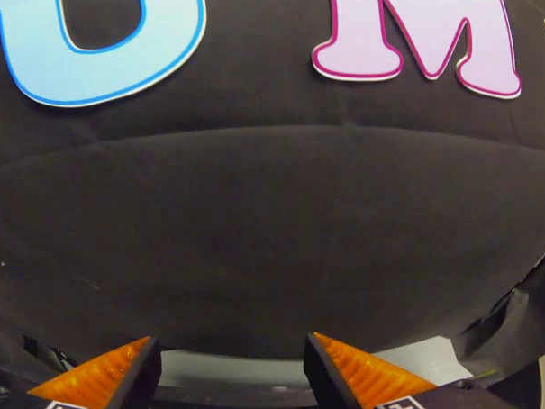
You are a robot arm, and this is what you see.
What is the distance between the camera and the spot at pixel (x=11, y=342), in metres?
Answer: 0.512 m
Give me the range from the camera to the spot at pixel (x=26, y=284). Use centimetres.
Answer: 49.0 cm
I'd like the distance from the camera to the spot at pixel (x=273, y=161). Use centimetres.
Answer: 38.3 cm
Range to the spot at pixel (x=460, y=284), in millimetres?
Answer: 561 mm
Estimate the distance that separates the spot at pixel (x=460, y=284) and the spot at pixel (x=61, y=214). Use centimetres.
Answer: 82.8 cm
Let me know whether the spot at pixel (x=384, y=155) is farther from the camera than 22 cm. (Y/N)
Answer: Y
